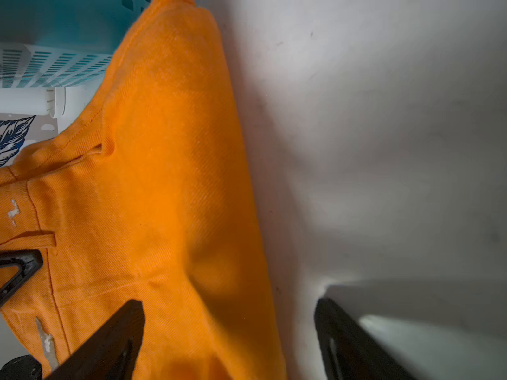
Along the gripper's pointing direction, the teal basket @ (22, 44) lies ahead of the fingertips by 91 mm.
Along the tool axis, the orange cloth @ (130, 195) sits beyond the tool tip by 70 mm.
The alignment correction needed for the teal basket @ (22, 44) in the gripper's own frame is 127 mm left and 104 mm up.
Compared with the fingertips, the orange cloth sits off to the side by 69 mm left.
